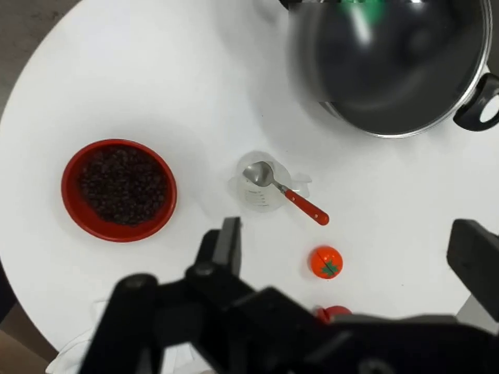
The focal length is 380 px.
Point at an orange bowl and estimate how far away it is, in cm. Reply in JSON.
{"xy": [95, 221], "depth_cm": 58.6}
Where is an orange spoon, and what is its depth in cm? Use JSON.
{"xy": [294, 198], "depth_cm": 56.1}
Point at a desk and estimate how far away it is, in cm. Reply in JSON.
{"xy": [173, 88], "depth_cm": 57.1}
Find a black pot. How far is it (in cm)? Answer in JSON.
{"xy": [407, 67], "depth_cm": 61.2}
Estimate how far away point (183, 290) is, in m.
0.112
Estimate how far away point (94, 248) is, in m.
0.636
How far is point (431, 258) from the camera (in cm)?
75.2
